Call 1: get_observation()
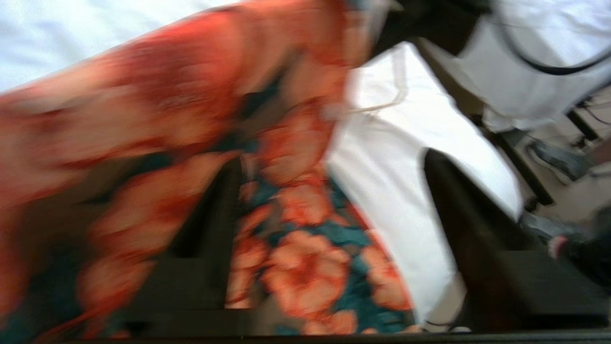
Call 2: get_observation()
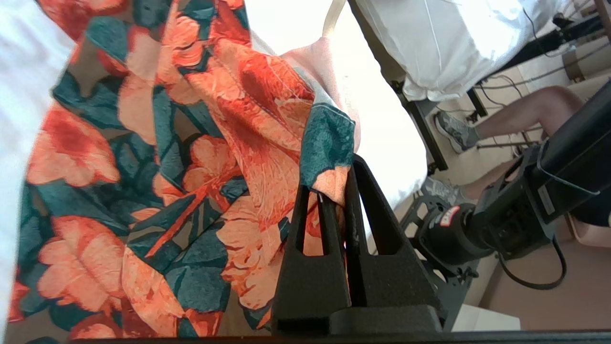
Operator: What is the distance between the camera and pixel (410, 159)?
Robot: I'd say 55.6 centimeters.
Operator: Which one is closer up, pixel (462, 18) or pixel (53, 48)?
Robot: It looks like pixel (53, 48) is nearer.
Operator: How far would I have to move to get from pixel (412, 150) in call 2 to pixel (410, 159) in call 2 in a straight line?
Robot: Roughly 2.0 centimeters.
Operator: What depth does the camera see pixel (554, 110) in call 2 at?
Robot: About 120.2 centimeters.
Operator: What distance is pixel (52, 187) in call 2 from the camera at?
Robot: 26.6 centimeters or so.
